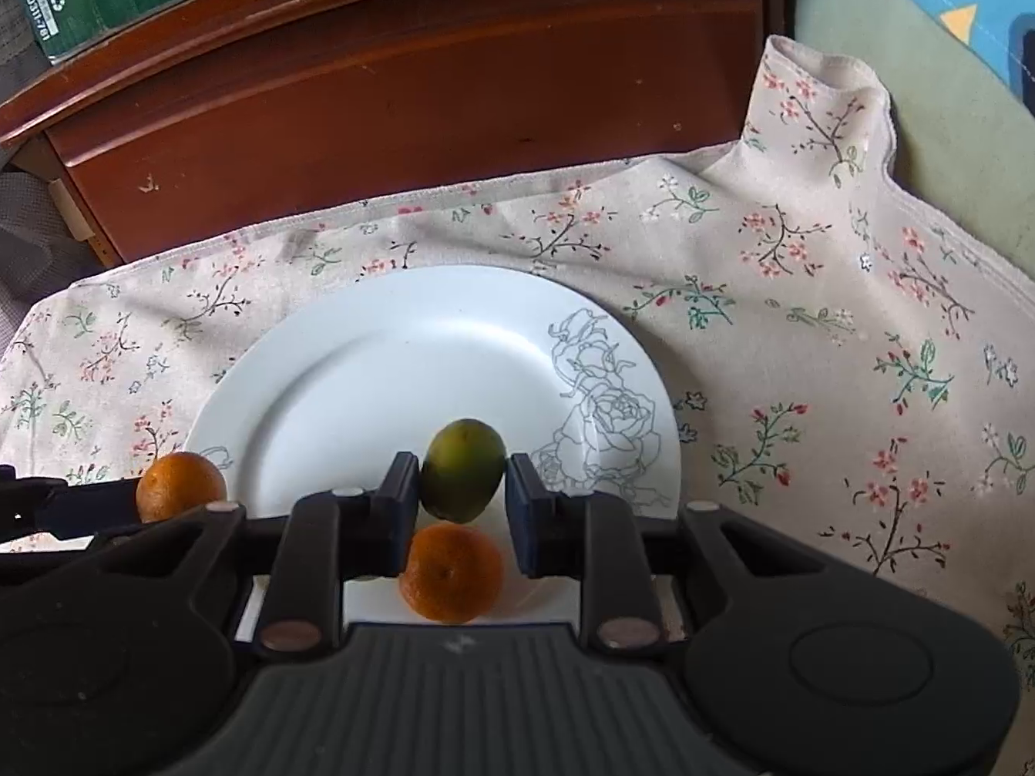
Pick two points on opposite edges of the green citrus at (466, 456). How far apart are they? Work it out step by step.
Actual size ~ 2.7 cm
Endpoints: (442, 520), (481, 421)
Size in pixels = sqrt((481 - 442)**2 + (520 - 421)**2) = 106 px
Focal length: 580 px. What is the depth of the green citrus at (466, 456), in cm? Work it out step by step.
Depth = focal length * actual size / size in pixels = 580 * 2.7 / 106 = 14.8 cm
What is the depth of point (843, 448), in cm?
18.1
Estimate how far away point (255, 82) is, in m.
0.269
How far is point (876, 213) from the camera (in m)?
0.190
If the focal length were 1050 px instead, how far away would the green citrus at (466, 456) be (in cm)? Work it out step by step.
Depth = focal length * actual size / size in pixels = 1050 * 2.7 / 106 = 26.7 cm
